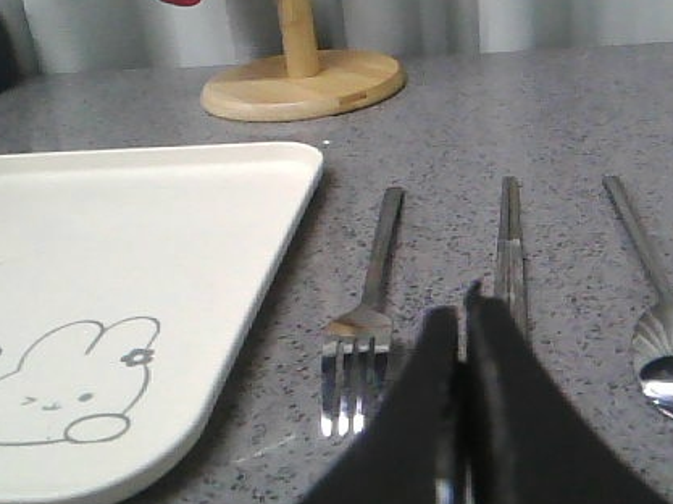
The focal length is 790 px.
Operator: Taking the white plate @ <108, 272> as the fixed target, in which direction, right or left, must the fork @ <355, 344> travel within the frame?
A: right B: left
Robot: B
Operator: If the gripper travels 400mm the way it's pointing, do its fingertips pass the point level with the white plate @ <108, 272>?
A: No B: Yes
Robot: B
